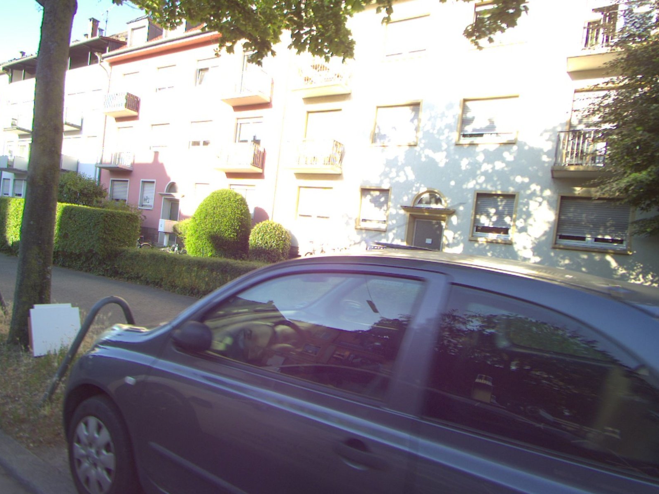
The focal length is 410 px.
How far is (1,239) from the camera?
504 inches

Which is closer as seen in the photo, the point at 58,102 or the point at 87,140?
the point at 58,102

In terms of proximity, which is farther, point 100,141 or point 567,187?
point 100,141

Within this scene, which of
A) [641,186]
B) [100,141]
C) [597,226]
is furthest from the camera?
[100,141]

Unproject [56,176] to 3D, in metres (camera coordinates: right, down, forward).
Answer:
(-2.97, -0.73, 4.38)

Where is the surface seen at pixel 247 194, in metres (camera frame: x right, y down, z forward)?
(-3.74, -2.28, 18.43)

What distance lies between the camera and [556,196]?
12.0 m

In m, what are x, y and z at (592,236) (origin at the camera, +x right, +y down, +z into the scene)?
(7.43, -0.26, 11.65)

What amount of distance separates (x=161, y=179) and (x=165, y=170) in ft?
1.76

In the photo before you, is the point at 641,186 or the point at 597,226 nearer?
the point at 641,186

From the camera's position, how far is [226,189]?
18762 millimetres

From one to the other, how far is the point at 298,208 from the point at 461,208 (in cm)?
658

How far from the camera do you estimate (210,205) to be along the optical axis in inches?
618

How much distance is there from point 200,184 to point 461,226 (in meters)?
12.6

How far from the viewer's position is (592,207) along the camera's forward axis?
11.7 meters

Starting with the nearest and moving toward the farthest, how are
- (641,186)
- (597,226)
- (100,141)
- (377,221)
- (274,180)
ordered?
1. (641,186)
2. (597,226)
3. (377,221)
4. (274,180)
5. (100,141)

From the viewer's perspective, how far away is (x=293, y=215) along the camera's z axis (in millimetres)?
16713

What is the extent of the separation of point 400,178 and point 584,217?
18.6 feet

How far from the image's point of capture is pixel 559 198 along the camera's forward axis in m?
12.0

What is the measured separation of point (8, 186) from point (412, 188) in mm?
31734

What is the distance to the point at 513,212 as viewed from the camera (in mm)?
12709

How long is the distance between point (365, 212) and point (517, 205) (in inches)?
202

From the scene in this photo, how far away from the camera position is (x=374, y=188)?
15.0 metres
